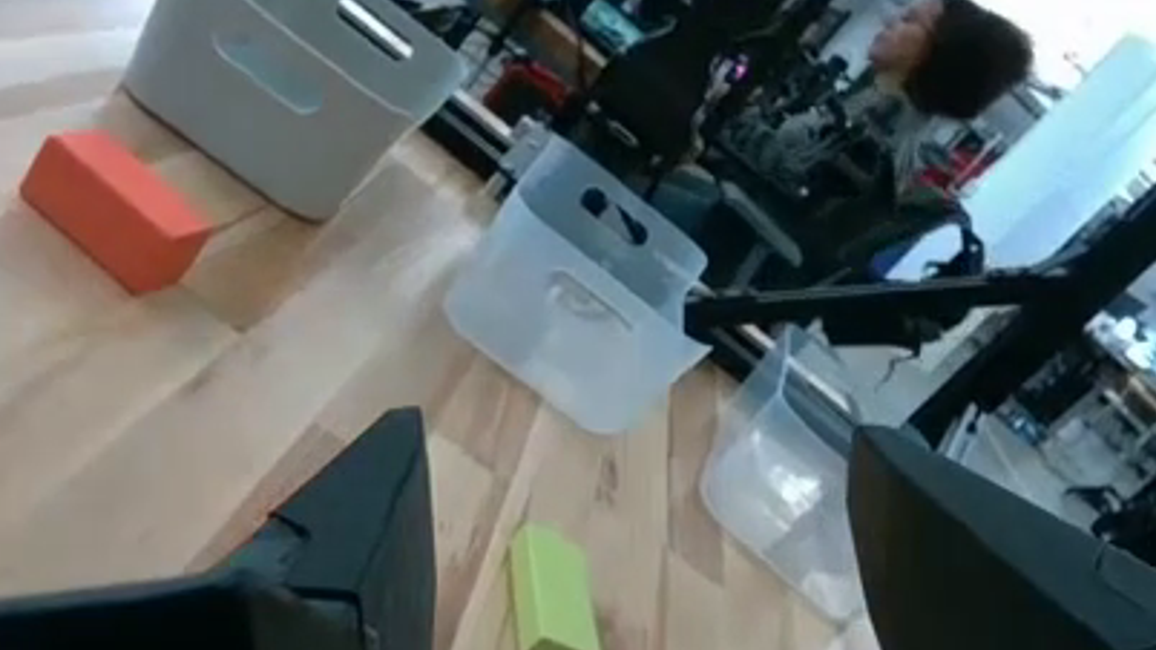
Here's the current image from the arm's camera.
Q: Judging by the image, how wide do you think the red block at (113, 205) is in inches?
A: About 1.6 in
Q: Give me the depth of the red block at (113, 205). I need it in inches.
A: About 13.8 in
